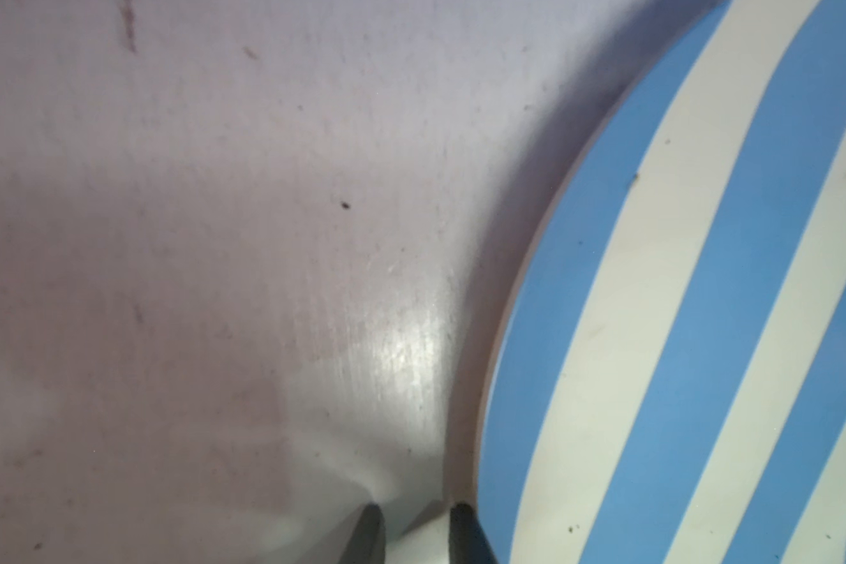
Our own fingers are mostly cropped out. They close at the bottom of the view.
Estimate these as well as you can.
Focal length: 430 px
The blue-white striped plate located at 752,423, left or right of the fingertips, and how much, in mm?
Right: 100 millimetres.

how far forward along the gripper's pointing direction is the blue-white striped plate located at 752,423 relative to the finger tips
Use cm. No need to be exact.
About 3 centimetres.

